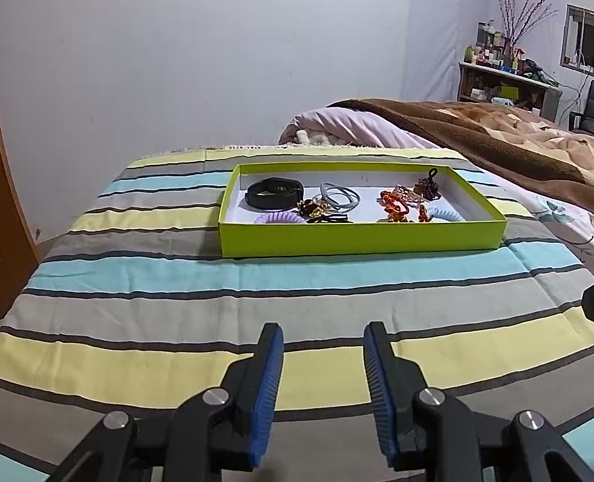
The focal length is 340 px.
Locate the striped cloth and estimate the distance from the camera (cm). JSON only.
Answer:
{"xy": [272, 285], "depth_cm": 26.5}

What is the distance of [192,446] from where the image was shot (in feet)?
0.200

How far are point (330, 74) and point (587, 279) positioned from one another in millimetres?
1551

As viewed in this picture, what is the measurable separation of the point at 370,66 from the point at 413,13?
0.516 meters

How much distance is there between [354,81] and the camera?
162.9 cm

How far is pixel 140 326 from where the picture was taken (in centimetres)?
22.3

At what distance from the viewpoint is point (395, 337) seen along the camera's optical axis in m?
0.219

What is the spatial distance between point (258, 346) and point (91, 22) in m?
1.329

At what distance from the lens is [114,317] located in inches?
8.98

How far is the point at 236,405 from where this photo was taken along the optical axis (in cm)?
7.7

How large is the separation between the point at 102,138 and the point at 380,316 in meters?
1.263

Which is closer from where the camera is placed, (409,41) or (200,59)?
(200,59)

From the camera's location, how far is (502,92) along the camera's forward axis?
201.7 centimetres

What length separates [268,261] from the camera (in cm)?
29.1

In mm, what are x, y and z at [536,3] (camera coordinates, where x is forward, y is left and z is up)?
(1618, -1802, 1873)

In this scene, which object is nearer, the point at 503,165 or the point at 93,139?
the point at 503,165

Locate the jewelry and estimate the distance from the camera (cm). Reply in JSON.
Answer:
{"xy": [395, 202], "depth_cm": 37.4}

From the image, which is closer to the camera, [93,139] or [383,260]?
[383,260]

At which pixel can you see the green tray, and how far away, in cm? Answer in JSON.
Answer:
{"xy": [359, 241], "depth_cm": 29.0}

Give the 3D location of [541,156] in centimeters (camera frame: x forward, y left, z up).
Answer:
(65.4, -59.8, 21.3)
